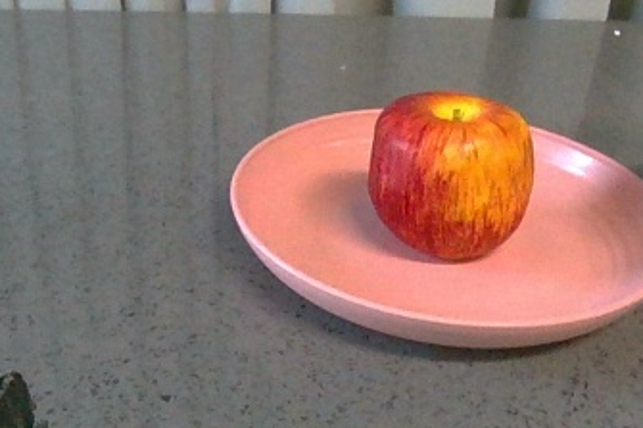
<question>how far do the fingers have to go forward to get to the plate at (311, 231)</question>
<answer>approx. 22.4 centimeters</answer>
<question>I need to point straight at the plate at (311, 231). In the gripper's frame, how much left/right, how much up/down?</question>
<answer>right: 1.0 centimeters / down: 11.0 centimeters</answer>
